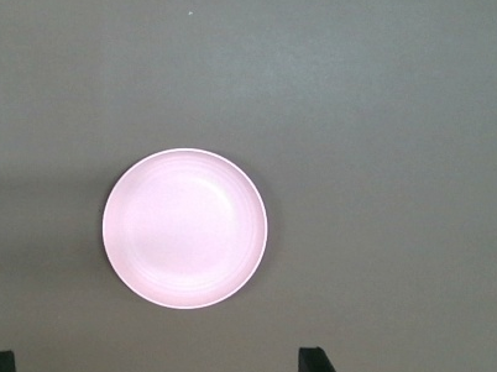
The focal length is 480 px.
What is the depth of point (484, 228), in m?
0.592
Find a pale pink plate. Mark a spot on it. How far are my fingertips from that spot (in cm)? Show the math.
Where the fingertips would meet: pixel (158, 359), depth ≈ 16.4 cm
Pale pink plate: pixel (184, 214), depth ≈ 58.7 cm
Forward = object depth - fingertip depth = 58.7 - 16.4 = 42.3 cm
Right of the fingertips ≈ 0.5 cm
Down from the fingertips ≈ -2.4 cm
Straight-line distance = √(forward² + right² + down²) = √(42.3² + 0.5² + (-2.4)²) = 42.4 cm
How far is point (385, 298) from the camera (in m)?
0.606
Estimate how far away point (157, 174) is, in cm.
57.7
